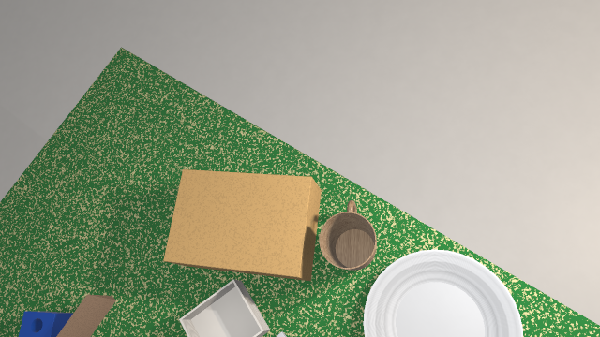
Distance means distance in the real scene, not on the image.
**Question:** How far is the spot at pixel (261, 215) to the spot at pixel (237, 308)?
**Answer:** about 18 cm

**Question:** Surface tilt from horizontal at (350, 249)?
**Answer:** about 0 deg

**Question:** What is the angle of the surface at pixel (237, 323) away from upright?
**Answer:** about 90 deg

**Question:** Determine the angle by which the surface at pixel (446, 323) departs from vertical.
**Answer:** about 90 deg

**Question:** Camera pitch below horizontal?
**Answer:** about 67 deg

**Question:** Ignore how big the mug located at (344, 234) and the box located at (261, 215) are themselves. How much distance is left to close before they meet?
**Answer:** about 3 cm

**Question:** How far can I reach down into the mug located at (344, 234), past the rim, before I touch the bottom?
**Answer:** about 10 cm

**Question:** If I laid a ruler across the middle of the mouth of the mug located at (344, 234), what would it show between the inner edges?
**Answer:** about 8 cm

